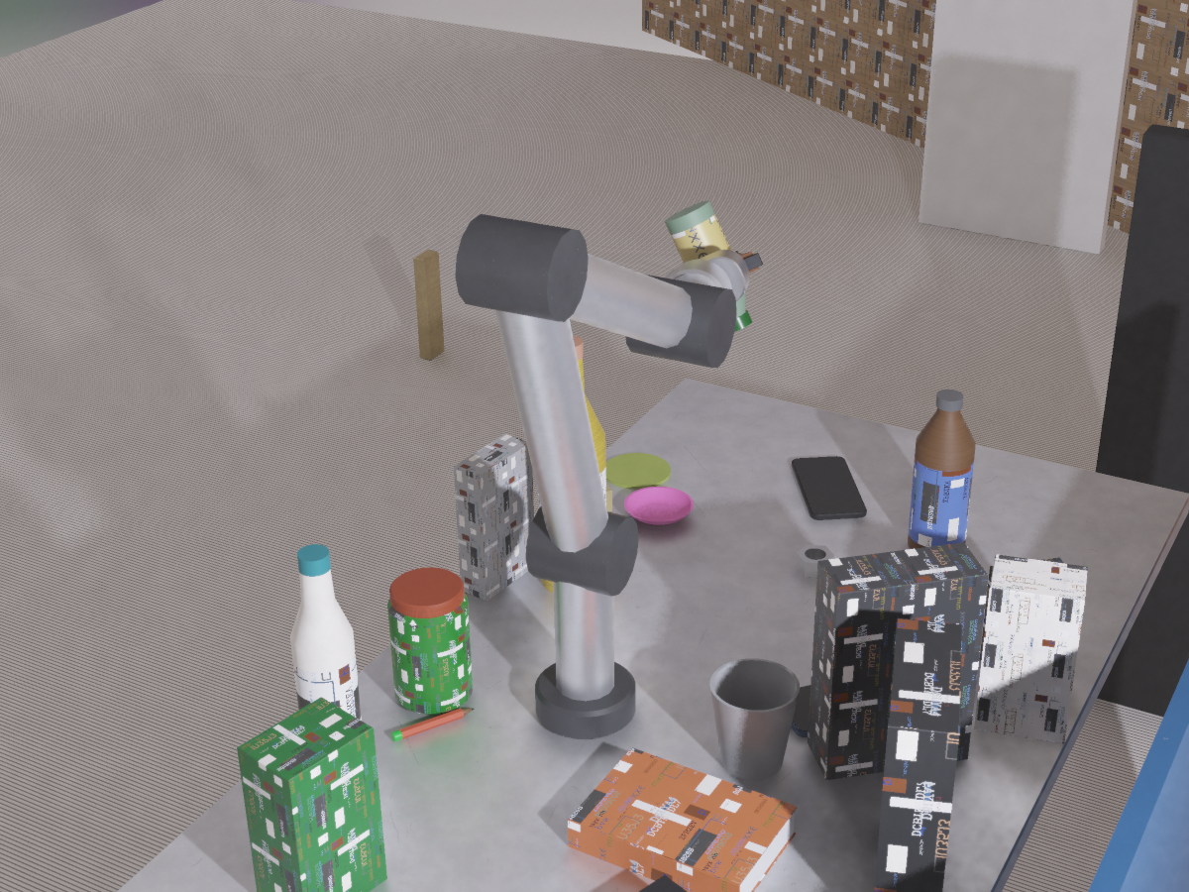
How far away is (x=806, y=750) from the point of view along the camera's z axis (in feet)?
5.774

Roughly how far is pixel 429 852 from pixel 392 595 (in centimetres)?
26.8

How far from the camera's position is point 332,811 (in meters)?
1.517

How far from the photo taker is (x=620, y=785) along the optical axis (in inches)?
65.63

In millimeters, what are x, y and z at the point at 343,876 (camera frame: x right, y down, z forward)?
(-220, 378, 1557)

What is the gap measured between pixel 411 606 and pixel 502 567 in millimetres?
264

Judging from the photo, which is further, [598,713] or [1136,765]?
[1136,765]

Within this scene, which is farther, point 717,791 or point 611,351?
point 611,351

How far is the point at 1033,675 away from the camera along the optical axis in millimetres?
1735

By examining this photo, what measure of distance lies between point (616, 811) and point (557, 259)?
0.527m

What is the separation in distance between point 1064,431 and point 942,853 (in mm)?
2688

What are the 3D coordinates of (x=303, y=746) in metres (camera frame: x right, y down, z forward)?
(-0.246, 0.254, 1.502)

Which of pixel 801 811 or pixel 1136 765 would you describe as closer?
pixel 801 811

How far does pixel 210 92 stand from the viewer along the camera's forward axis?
6.316 m

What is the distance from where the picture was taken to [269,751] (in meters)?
1.496

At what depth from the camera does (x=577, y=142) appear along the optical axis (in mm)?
5798

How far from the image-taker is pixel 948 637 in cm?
153.2
